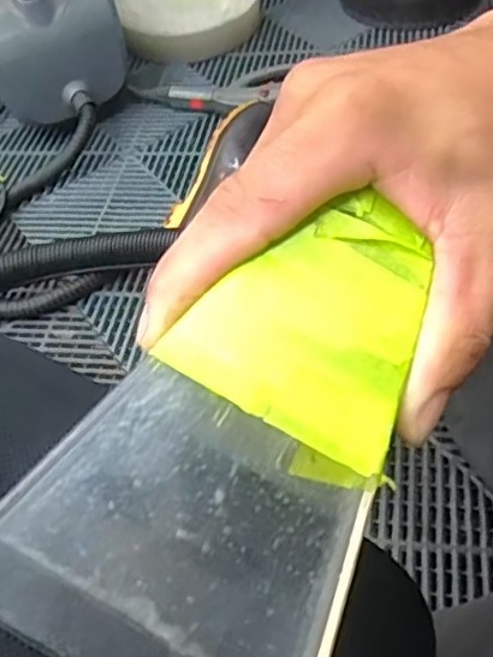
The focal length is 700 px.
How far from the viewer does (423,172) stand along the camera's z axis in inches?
7.33

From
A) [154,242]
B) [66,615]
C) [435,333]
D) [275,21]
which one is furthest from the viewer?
[275,21]

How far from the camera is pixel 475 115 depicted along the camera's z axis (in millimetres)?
189

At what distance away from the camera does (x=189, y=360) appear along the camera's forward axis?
0.178 meters

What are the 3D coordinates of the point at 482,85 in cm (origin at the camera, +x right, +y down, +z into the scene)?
(6.8, -7.0, 19.3)

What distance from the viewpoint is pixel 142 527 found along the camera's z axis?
0.585ft

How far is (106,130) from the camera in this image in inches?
41.88

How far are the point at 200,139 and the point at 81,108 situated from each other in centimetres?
17.5

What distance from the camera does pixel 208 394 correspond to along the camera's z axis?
18.0 centimetres

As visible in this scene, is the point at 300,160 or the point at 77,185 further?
the point at 77,185

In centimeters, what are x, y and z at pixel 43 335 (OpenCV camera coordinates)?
(-23.6, 0.7, 84.0)

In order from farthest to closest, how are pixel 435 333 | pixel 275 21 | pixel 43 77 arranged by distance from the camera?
pixel 275 21
pixel 43 77
pixel 435 333

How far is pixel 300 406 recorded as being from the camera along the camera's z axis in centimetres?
18.0

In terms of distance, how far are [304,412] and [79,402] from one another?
6.8 cm

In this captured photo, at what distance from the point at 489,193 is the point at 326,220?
47 millimetres

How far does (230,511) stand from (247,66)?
108.9cm

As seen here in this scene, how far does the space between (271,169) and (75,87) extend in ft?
2.996

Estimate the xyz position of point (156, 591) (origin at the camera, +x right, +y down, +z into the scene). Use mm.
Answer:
(-21, 63, 176)

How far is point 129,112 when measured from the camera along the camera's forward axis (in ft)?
3.538

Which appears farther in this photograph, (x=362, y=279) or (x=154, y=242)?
(x=154, y=242)

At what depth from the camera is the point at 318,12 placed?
118.8 cm

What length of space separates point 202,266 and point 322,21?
1.128 meters

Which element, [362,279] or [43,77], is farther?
[43,77]
